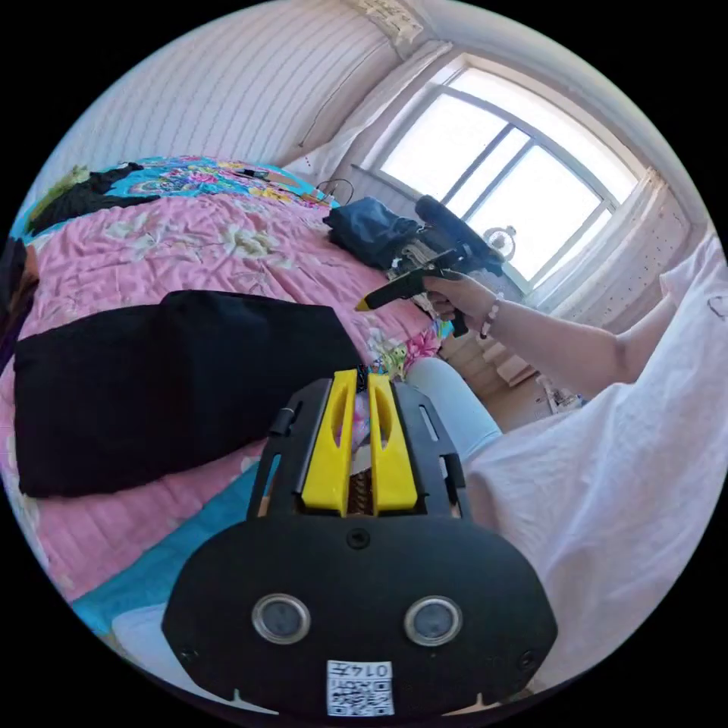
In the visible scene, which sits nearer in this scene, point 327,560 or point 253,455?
point 327,560

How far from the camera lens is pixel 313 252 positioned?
73.6 cm

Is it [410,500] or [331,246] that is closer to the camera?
[410,500]

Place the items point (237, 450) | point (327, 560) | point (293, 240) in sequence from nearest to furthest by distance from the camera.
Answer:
point (327, 560) → point (237, 450) → point (293, 240)

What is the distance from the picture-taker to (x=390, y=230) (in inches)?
34.70

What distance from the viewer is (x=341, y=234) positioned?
86.1 centimetres

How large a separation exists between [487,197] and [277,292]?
8.328 ft

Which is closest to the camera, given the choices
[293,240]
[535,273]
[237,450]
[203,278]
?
[237,450]

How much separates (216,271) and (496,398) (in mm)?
2535

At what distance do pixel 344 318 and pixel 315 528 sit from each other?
0.559 metres

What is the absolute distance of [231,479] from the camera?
25.2 centimetres

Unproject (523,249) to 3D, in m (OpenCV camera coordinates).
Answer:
(1.685, -1.298, 1.684)

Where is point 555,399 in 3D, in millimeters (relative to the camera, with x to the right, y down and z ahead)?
(1558, 234, 1332)

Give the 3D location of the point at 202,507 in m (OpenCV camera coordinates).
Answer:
(-0.223, 0.187, 0.203)

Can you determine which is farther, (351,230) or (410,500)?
(351,230)

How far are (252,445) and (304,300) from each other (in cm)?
38.8

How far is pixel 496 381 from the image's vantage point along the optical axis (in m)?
2.166

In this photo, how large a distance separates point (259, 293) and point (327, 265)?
13.30 inches

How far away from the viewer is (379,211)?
92.3 cm

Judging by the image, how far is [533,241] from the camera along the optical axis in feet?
5.209

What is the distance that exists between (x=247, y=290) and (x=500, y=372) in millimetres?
2272

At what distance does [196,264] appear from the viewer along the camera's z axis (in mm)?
407

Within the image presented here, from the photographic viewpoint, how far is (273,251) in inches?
23.78
